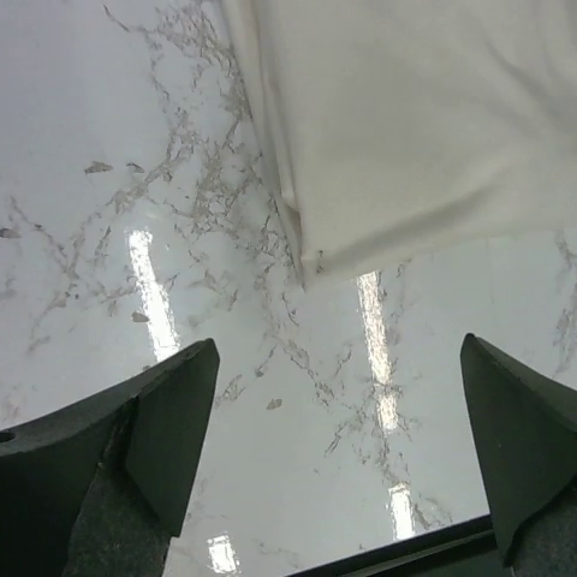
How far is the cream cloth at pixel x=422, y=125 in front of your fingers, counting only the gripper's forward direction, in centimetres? 16.6 cm
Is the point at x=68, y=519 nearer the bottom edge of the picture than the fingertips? yes
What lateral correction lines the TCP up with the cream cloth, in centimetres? right: 4.9 cm
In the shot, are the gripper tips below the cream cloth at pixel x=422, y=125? yes
